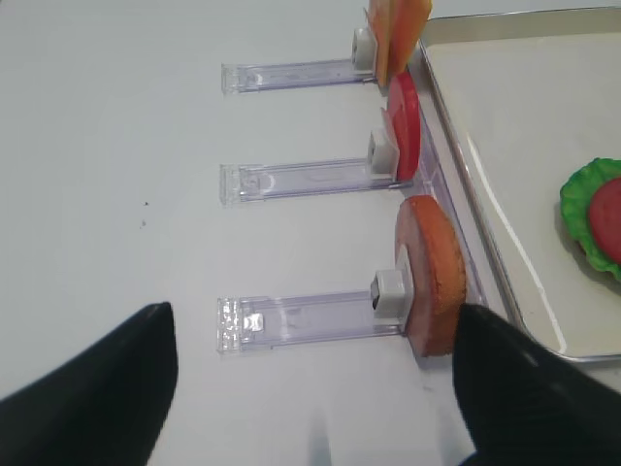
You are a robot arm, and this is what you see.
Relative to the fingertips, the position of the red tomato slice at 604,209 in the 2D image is higher.
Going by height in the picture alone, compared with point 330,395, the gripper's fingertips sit higher.
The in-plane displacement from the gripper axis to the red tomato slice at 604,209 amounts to 20 centimeters to the right and 5 centimeters down.
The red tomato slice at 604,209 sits 29 centimeters from the gripper's fingertips.
